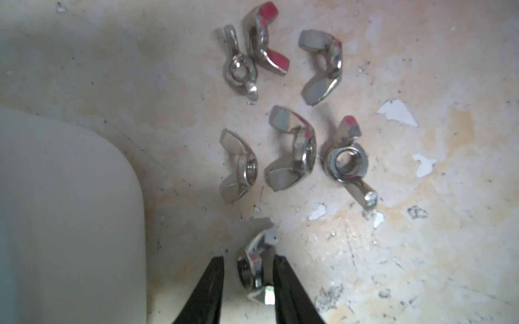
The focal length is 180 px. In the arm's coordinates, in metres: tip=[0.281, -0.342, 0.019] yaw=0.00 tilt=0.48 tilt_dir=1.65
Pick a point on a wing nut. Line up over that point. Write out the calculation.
Wing nut: pixel (257, 269)
Where the gripper would land: (253, 264)
Gap right in the picture ≈ 0.002 m
Gap up in the picture ≈ 0.002 m
Picture right, in the arm's axes = (cos(yaw), sin(yaw)) = (cos(0.00), sin(0.00)) = (1.000, 0.000)
Picture up, in the arm's axes = (-sin(yaw), cos(yaw)) = (0.000, 1.000)
Move = gap right × picture right + gap up × picture up = 0.002 × (1.000, 0.000) + 0.002 × (0.000, 1.000) = (0.002, 0.002) m
Goal = tip + move = (0.281, -0.342) + (0.002, 0.002) = (0.283, -0.340) m
Length of the move = √(0.002² + 0.002²) = 0.003 m
Already lined up (within 0.02 m)? 0.003 < 0.02, so yes
